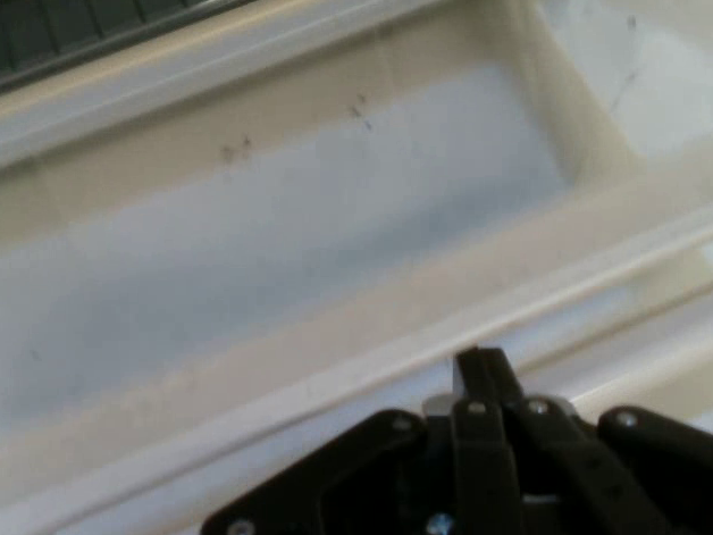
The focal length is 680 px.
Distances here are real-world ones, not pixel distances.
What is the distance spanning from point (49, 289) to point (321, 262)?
5.76 inches

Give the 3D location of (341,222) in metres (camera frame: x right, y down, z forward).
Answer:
(-0.008, -0.025, 0.375)

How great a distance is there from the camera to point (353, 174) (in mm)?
385

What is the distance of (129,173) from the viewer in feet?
1.28

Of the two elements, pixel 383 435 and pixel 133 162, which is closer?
pixel 383 435

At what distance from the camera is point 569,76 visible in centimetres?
38.5

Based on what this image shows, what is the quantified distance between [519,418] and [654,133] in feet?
0.92

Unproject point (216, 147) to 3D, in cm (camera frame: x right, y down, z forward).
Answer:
(-8.0, -6.9, 39.5)

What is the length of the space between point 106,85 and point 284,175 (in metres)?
0.10

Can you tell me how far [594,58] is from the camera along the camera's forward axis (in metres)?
0.38

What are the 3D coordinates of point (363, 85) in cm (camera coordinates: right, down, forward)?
(0.4, -10.7, 40.4)

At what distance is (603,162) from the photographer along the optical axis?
371 mm

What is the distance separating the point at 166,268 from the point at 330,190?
9.9cm

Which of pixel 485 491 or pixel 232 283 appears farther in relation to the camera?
pixel 232 283

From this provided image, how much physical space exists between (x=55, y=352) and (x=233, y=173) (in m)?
0.13

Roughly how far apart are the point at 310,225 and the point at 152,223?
0.09 m

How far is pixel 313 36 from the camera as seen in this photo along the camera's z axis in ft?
1.23

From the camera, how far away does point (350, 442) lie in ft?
0.41

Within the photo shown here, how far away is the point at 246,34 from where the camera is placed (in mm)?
343

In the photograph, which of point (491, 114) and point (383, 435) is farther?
point (491, 114)

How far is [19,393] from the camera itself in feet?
1.15
